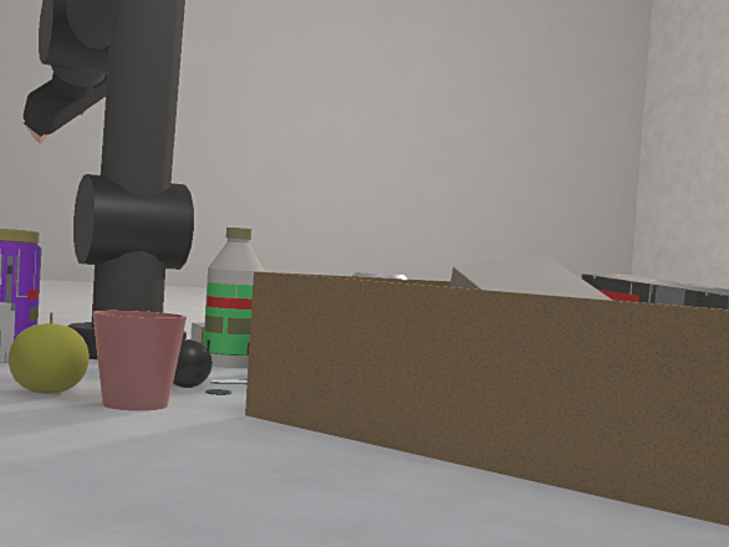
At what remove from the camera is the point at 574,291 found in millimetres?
832

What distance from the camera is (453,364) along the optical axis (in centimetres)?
61.0

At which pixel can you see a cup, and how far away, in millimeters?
(137, 357), 729 millimeters

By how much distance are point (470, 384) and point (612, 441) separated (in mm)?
107

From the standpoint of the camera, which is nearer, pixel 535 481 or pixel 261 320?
pixel 535 481

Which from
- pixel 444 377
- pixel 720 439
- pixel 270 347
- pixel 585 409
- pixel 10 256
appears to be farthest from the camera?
pixel 10 256

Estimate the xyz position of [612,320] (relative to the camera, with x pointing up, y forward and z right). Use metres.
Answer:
(-0.028, 0.535, 0.150)

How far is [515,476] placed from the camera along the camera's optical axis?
0.57 m

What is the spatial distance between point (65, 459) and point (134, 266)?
54.6 centimetres

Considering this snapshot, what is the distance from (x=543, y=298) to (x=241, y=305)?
55.2 cm

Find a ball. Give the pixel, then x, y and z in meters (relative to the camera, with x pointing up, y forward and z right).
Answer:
(192, 364), at (-0.087, 0.856, -0.164)

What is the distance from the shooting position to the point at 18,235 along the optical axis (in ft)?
3.40

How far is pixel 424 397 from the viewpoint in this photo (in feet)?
2.05

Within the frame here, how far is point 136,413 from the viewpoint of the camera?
2.377 feet

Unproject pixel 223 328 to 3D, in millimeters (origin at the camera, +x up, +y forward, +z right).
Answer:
(-65, 1053, -165)

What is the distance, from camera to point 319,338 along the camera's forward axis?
2.272 ft

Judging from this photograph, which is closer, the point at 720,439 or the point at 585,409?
the point at 720,439

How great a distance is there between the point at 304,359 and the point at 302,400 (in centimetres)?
3.2

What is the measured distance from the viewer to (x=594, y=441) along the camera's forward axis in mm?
540
